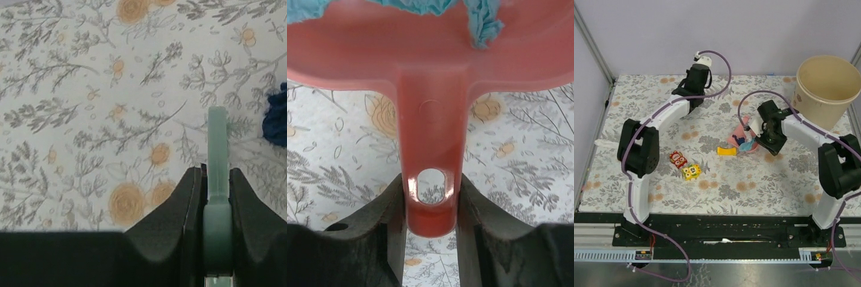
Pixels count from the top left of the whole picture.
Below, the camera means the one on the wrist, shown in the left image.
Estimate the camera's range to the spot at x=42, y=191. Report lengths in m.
It's about 0.424 metres away.
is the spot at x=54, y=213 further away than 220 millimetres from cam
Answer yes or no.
Yes.
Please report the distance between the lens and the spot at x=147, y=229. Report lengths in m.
About 0.086 metres from the camera.
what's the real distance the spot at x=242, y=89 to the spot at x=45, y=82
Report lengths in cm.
Around 23.4 centimetres, point to point.
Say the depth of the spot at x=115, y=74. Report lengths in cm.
It's about 40.0 centimetres away.
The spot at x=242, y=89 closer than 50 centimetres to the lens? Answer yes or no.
Yes.
